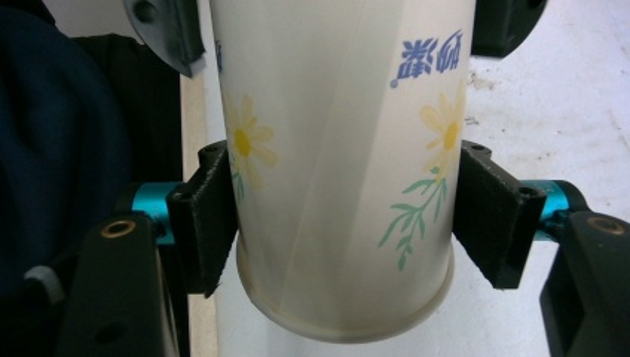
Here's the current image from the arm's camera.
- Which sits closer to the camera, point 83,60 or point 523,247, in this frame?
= point 523,247
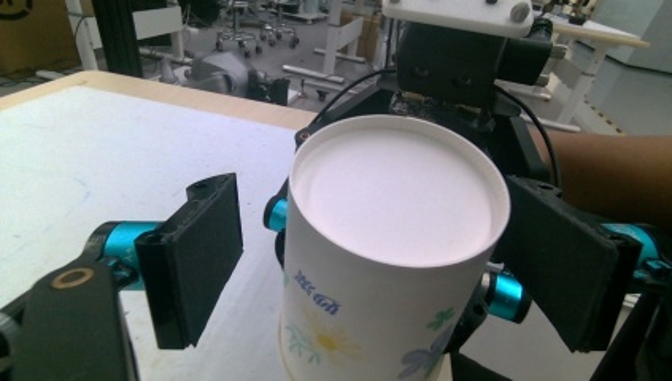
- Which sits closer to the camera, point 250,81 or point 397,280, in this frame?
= point 397,280
